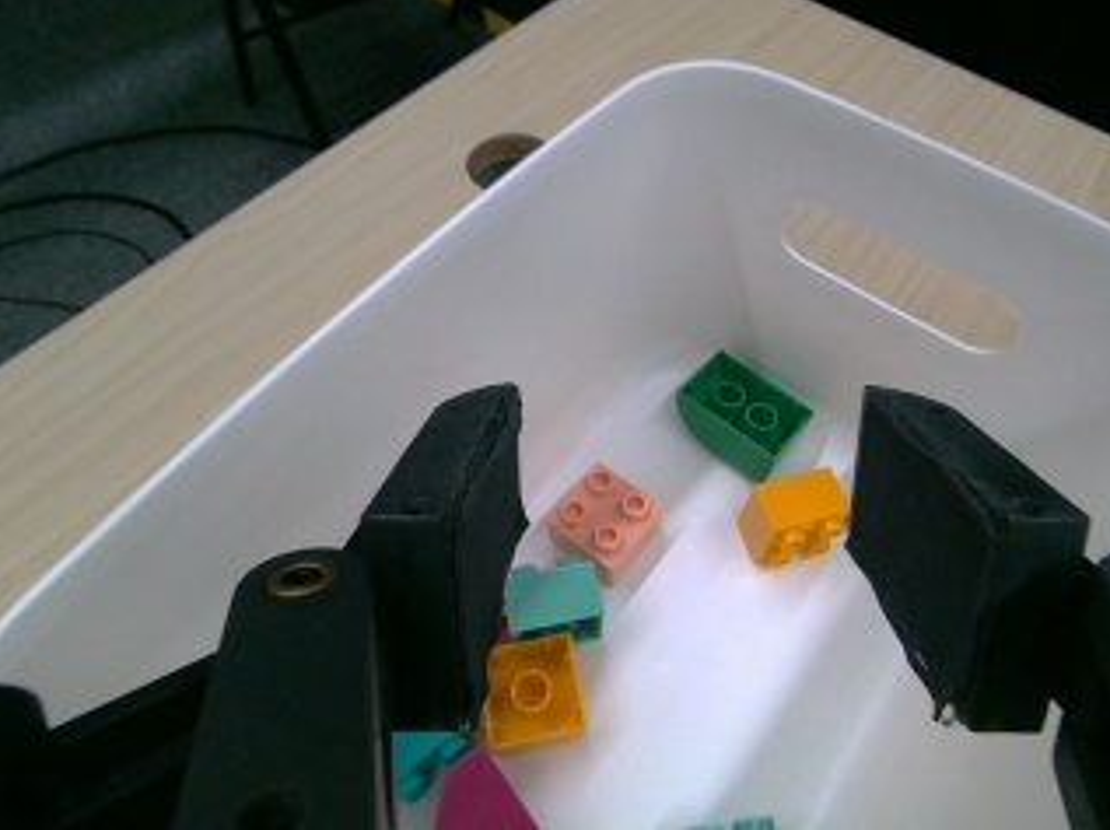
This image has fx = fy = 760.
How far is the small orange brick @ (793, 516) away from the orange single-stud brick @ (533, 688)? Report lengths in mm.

107 millimetres

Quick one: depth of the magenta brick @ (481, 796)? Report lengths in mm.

220 millimetres

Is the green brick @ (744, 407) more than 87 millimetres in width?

no

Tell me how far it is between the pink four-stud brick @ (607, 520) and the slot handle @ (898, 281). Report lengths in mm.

204 millimetres

